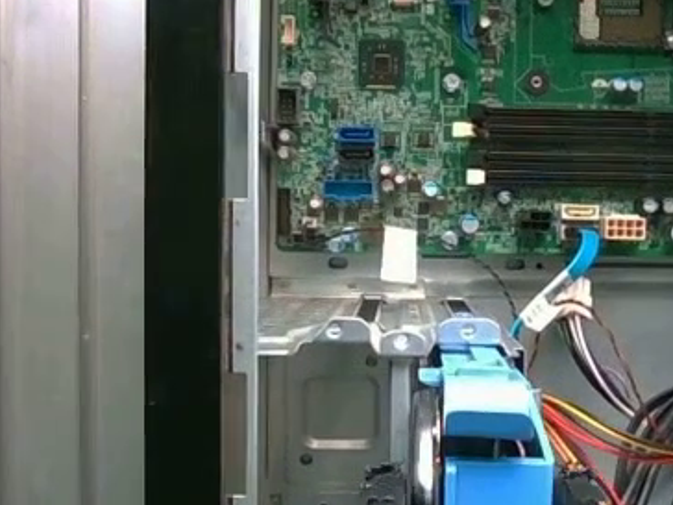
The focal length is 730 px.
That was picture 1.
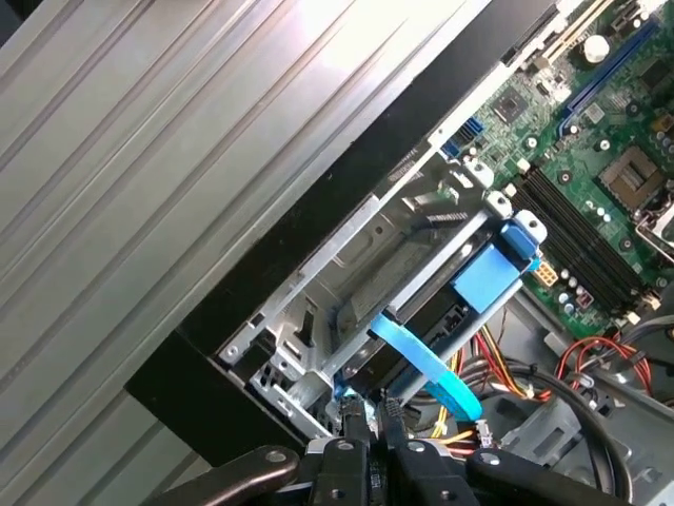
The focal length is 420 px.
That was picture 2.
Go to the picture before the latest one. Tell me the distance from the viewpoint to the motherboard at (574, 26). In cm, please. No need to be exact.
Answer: 32 centimeters.
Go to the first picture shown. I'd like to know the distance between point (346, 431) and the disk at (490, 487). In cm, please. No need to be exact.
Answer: 23 centimeters.
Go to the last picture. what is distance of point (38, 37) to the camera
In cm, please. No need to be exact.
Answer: 32 centimeters.
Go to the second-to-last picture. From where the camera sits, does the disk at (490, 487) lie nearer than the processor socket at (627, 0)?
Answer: Yes.
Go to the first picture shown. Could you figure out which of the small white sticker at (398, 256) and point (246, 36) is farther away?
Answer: The small white sticker at (398, 256).
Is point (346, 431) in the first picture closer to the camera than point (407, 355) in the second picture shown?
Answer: No.
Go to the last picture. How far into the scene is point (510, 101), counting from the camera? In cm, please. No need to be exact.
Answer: 32 centimeters.
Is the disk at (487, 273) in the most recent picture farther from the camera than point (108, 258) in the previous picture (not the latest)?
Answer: No.
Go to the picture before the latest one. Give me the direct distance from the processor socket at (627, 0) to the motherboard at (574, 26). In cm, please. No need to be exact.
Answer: 3 centimeters.
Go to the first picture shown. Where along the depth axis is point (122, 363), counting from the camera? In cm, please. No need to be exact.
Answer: 37 centimeters.
